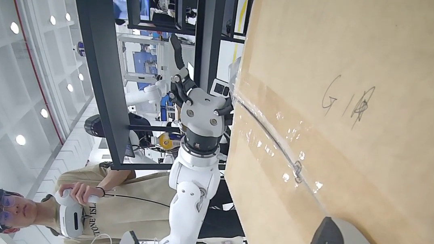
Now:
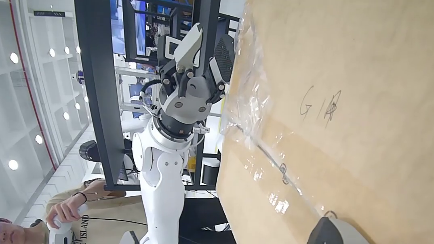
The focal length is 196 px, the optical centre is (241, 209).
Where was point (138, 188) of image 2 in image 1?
[146, 168]
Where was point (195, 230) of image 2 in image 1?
hidden
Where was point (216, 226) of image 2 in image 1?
[224, 205]
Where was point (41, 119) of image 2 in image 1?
[45, 92]
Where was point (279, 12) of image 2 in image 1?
out of view
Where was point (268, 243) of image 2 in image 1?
out of view
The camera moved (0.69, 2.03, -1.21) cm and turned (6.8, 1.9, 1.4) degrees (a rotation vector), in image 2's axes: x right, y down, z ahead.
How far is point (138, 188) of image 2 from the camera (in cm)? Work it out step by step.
In image 1: (146, 168)
Lens distortion: small
Without the rotation = (146, 168) rotated by (-6.8, -1.9, -1.4) degrees = (139, 194)
Disparity in y = 194 - 188 = 6 px, too small to triangulate
Estimated depth ≈ 75.9 cm
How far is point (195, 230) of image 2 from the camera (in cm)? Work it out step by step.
In image 1: hidden, so can't triangulate
Estimated depth ≈ 109.8 cm
